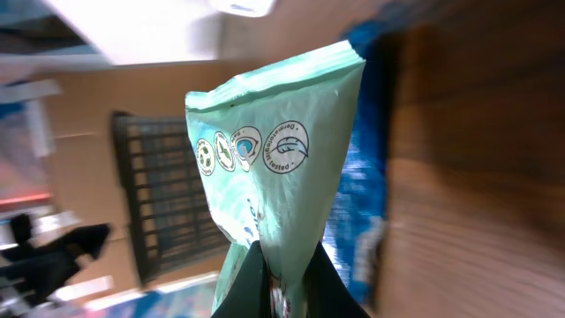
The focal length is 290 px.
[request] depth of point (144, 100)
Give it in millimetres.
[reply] 1039 mm
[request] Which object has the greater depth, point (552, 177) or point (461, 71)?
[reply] point (461, 71)
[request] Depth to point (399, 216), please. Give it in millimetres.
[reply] 152 mm
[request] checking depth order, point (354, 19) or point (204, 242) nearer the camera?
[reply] point (354, 19)
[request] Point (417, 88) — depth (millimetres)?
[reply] 128 mm
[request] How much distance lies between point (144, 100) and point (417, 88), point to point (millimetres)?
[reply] 1082 mm
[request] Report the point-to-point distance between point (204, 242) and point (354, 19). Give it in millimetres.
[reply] 641 mm
